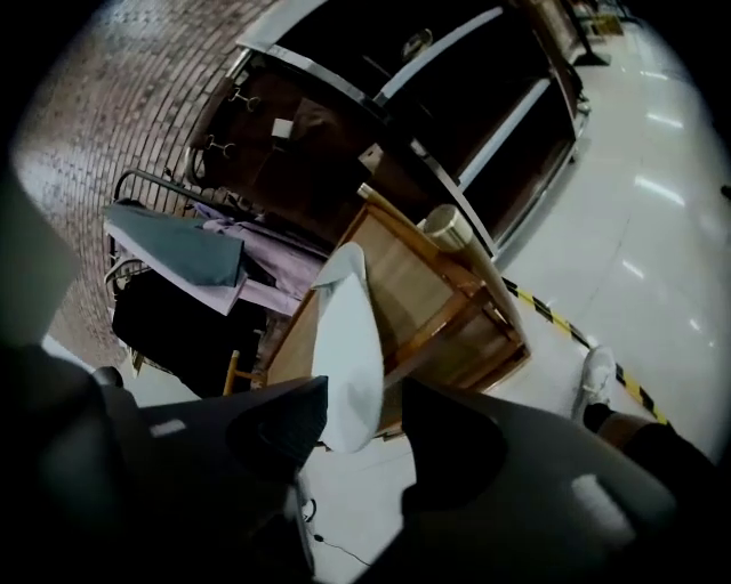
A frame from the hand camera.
Operator: How far off is point (223, 282) from whoever took this picture, in m?
Robot: Roughly 0.328 metres.
Operator: which of point (387, 292) and point (222, 265) does the camera see from farther away
Robot: Point (222, 265).
Operator: Would you say point (409, 250) is behind point (229, 180), depth-wise, from the camera's view?
Robot: No.
